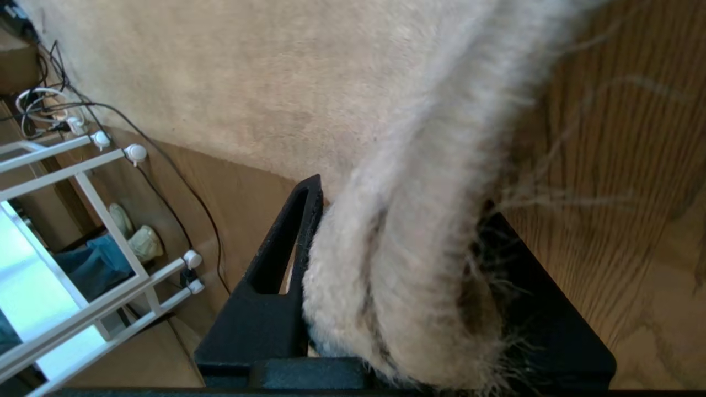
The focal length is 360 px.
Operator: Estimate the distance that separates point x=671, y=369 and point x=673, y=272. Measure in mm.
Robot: The actual distance between point x=671, y=369 and point x=673, y=272 is close to 116 millimeters.
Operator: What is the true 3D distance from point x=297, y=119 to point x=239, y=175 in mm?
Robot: Taking depth into account, point x=297, y=119 and point x=239, y=175 are 254 millimeters apart.
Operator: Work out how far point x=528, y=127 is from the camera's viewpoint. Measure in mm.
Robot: Judging by eye, point x=528, y=127 is 325 millimeters from the camera.
